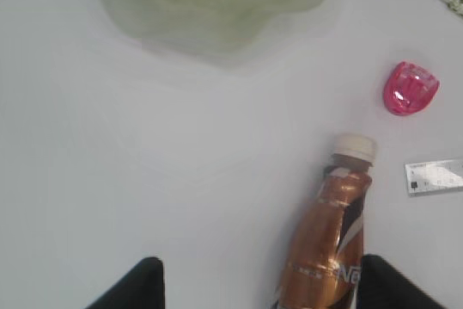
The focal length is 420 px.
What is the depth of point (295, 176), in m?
0.36
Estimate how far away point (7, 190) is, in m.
0.36
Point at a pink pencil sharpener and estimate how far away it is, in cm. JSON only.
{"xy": [411, 88], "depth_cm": 34.0}
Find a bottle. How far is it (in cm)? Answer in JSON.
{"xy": [321, 273], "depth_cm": 30.1}
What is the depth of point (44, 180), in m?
0.36
